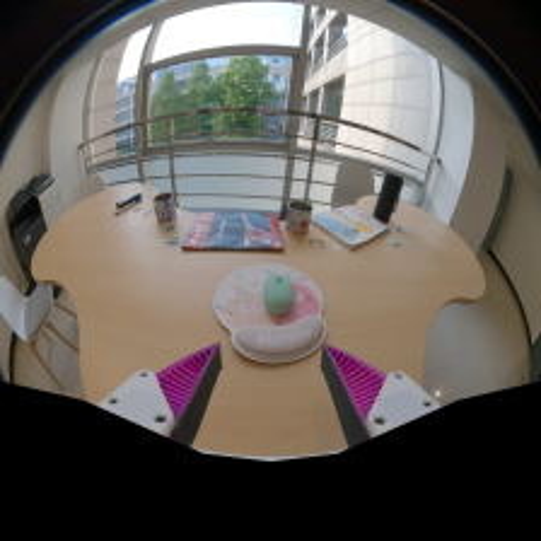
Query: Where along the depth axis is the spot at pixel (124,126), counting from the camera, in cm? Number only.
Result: 136.9
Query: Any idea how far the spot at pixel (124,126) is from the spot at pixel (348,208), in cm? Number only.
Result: 231.2
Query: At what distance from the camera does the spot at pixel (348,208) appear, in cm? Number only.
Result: 80.6
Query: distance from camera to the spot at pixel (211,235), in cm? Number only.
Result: 58.7
